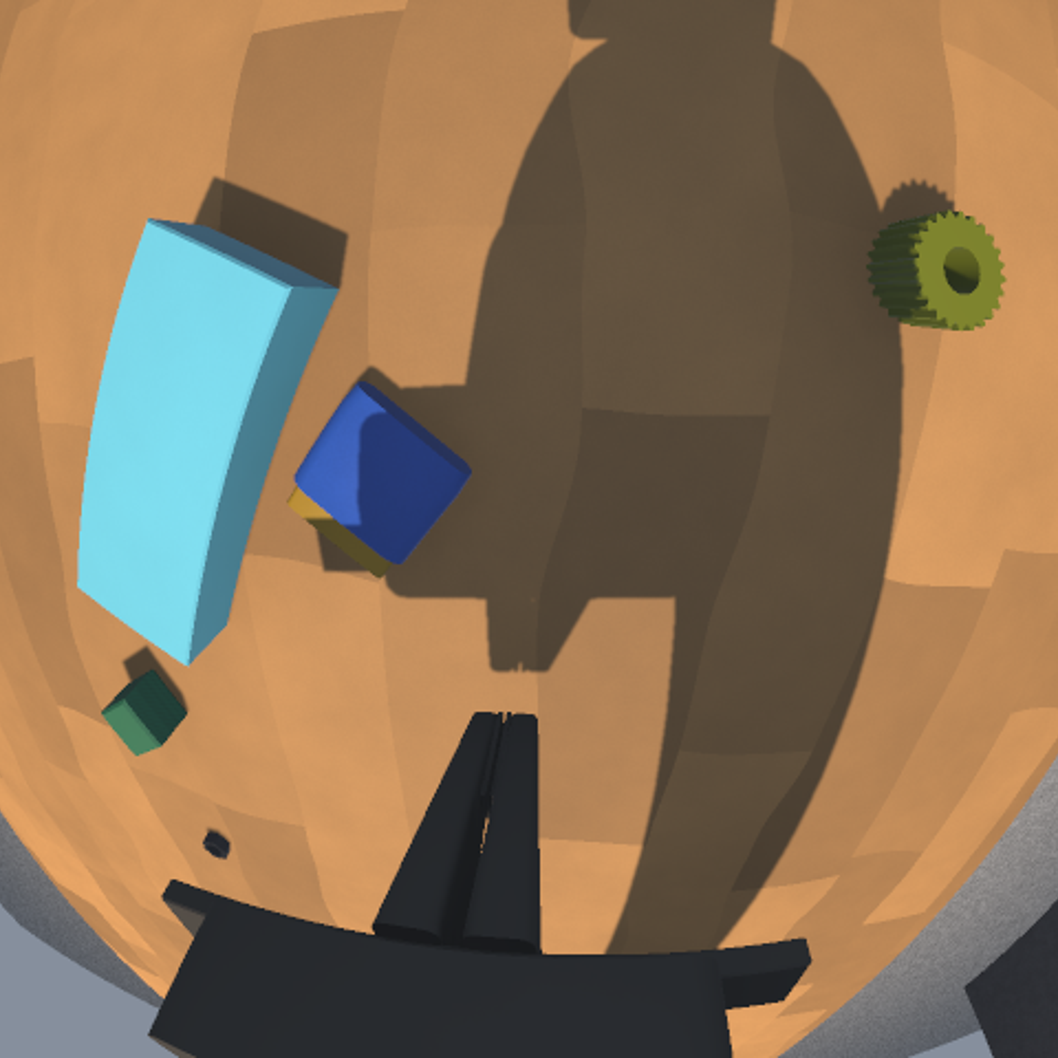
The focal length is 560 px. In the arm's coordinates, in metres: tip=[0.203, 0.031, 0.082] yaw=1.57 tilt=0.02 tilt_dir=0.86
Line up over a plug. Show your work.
Plug: at (375, 481)
Spot straight below the gripper: (512, 683)
Error right in the image ≈ -0.029 m
Error up in the image ≈ 0.067 m
Image right, in the arm's axes = (cos(yaw), sin(yaw)) = (cos(1.57), sin(1.57)) = (0.001, 1.000)
Image up, in the arm's axes = (-sin(yaw), cos(yaw)) = (-1.000, 0.001)
Move = error right * image right + error up * image up = -0.029 * (0.001, 1.000) + 0.067 * (-1.000, 0.001) = (-0.067, -0.029) m
Goal = tip + move = (0.203, 0.031) + (-0.067, -0.029) = (0.136, 0.002) m
Distance to move = sqrt((-0.067)^2 + (-0.029)^2) = 0.073 m
Lined up before moving (within 0.02 m)? 0.073 >= 0.02, so no
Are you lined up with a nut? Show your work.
Nut: at (217, 845)
Spot straight below the gripper: (512, 683)
Error right in the image ≈ -0.154 m
Error up in the image ≈ -0.109 m
Image right, in the arm's axes = (cos(yaw), sin(yaw)) = (cos(1.57), sin(1.57)) = (0.001, 1.000)
Image up, in the arm's axes = (-sin(yaw), cos(yaw)) = (-1.000, 0.001)
Move = error right * image right + error up * image up = -0.154 * (0.001, 1.000) + (-0.109) * (-1.000, 0.001) = (0.109, -0.154) m
Goal = tip + move = (0.203, 0.031) + (0.109, -0.154) = (0.312, -0.123) m
Distance to move = sqrt(0.109^2 + (-0.154)^2) = 0.189 m
Lined up (within 0.02 m)? 0.189 >= 0.02, so no
